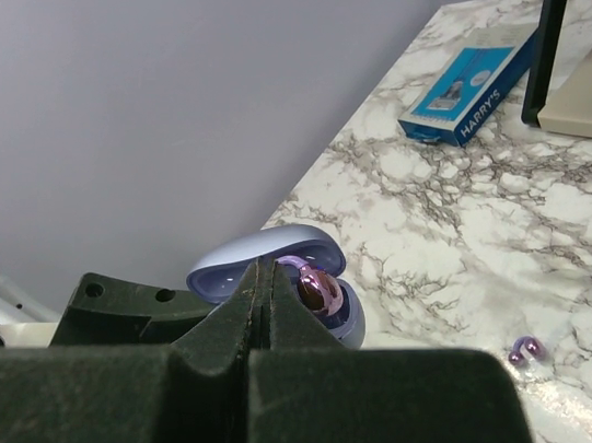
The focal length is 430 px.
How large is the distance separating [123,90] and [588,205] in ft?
2.044

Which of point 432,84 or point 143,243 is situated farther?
point 143,243

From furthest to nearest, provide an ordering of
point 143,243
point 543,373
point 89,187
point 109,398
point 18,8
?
point 143,243
point 89,187
point 18,8
point 543,373
point 109,398

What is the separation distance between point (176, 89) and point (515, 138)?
500 millimetres

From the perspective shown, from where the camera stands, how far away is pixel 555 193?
44.7cm

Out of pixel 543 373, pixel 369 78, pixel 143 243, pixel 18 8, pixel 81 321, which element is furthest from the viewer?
pixel 369 78

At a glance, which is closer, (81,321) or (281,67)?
(81,321)

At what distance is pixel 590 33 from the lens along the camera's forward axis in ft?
1.783

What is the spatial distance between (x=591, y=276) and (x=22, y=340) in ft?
1.398

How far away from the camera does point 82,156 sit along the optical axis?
0.649 m

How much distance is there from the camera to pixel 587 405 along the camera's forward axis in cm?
32.8

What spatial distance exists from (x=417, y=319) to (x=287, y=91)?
48.1 centimetres

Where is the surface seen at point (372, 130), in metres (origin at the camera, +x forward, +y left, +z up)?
(0.740, -0.131, 0.156)

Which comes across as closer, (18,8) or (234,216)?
(18,8)

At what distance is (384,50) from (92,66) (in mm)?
534

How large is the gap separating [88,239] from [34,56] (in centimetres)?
28.0

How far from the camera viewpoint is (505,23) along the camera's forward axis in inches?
26.33

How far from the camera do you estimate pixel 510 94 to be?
1.874 ft

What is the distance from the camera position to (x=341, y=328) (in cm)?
14.8

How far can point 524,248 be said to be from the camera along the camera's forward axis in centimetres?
43.3

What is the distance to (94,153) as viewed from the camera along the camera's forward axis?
655 millimetres

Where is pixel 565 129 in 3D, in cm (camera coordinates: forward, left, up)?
(46.9, -29.3, 10.0)

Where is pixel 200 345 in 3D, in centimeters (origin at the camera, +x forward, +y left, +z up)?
(8.1, 1.8, -2.3)
